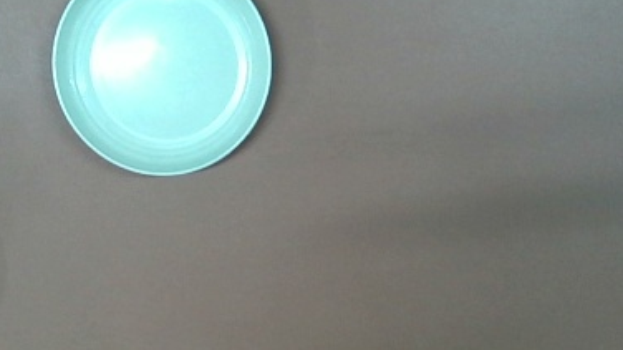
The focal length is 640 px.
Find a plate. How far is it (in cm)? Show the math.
Position in the image: (161, 45)
Endpoints: (53, 63), (270, 63)
Size in pixels = 270 - 53 = 217 px
Actual size: about 19.7 cm
Distance = focal length * actual size / size in pixels = 640 * 19.7 / 217 = 58.1 cm
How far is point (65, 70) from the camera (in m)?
0.58
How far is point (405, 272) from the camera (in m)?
0.64
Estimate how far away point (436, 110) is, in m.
0.61
